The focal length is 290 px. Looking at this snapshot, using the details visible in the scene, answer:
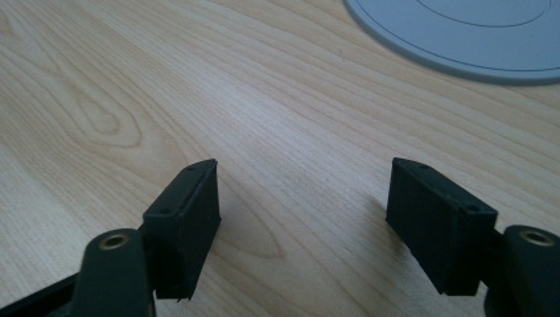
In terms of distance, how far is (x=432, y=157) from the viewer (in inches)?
4.68

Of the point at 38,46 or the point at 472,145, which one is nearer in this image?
the point at 472,145

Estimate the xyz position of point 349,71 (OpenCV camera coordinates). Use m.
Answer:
(0.035, -0.043, 0.145)

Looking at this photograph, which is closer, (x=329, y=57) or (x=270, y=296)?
(x=270, y=296)

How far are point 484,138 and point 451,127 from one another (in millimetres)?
14

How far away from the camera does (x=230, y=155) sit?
0.394 feet

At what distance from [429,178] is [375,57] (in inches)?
3.75

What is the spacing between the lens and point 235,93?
0.452ft

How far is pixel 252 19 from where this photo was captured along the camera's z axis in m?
0.167

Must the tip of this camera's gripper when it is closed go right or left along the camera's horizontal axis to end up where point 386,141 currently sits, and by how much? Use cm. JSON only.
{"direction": "right", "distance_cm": 3.7}

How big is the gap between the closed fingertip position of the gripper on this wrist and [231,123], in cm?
4.1

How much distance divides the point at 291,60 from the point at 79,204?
11.5cm

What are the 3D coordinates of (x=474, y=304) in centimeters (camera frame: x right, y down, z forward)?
(5.7, 4.3, 8.3)

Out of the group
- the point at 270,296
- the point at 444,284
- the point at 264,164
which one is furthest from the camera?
the point at 264,164

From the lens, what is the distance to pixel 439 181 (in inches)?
2.90

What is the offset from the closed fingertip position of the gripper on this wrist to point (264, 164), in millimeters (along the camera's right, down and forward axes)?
(-15, -4, 5)

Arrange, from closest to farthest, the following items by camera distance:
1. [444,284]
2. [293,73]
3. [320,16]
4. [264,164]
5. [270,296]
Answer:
[444,284]
[270,296]
[264,164]
[293,73]
[320,16]

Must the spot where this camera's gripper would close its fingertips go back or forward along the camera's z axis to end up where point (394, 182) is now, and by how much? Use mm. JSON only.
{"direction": "back", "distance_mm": 25}

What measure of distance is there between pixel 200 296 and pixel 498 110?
149 mm

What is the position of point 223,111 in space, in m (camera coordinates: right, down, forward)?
(-0.026, -0.021, 0.132)

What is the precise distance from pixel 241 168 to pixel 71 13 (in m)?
0.152

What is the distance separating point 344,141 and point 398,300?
0.062 meters

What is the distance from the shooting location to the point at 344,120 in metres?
0.129

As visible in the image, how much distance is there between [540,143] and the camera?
122 millimetres

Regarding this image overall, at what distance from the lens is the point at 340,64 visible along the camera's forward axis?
14.8cm

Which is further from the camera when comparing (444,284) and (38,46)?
(38,46)

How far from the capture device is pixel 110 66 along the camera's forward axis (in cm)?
14.8
